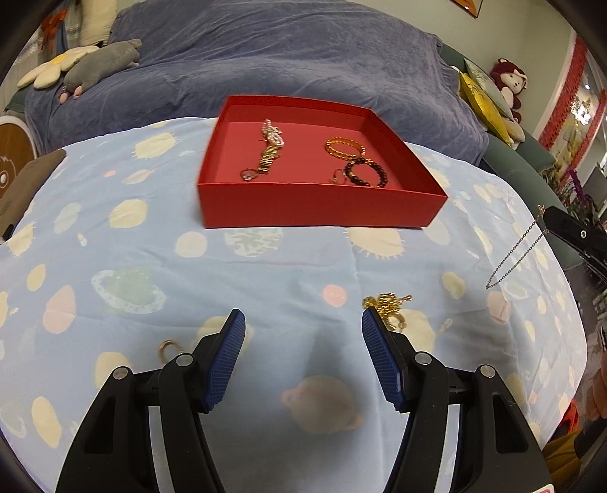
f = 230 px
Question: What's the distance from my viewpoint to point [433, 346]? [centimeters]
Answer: about 16.6 centimeters

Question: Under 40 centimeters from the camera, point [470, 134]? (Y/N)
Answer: N

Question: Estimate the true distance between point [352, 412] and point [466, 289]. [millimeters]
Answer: about 180 millimeters

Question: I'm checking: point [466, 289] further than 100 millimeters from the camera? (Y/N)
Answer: Y

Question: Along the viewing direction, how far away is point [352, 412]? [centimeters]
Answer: about 12.8 centimeters

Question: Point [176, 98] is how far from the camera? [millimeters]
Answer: about 564 millimeters

